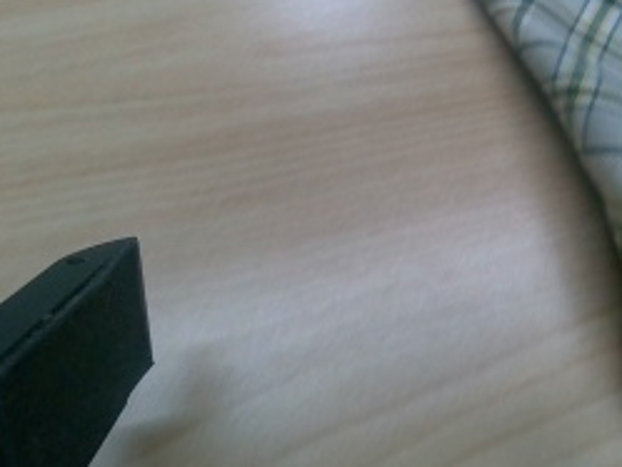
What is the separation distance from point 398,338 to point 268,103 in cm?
7.3

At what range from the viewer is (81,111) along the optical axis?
15.0 centimetres

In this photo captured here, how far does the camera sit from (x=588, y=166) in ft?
0.435

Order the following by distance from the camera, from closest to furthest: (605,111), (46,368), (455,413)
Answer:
(46,368)
(455,413)
(605,111)

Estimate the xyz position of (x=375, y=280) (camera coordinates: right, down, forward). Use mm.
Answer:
(15, 11, 127)

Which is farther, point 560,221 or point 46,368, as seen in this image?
point 560,221

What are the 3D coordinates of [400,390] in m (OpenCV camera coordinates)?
(0.020, 0.034, 0.116)

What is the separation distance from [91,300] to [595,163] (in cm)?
11.8

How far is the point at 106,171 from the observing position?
5.58 inches

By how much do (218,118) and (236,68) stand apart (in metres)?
0.018

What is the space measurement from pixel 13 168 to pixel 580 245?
0.144 metres

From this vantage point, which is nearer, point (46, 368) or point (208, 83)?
point (46, 368)

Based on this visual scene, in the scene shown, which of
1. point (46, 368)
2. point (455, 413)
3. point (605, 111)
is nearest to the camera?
point (46, 368)

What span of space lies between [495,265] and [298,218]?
0.162ft

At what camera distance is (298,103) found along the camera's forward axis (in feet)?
0.494

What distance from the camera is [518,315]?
122mm

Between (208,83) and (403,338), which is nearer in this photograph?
(403,338)

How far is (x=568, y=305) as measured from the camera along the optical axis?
123 mm

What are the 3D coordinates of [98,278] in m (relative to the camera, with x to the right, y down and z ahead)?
(-0.029, 0.006, 0.076)

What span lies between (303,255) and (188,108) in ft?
0.178

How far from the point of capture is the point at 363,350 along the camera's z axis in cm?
12.0

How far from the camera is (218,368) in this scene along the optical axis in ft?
0.390

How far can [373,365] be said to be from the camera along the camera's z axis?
0.118 metres
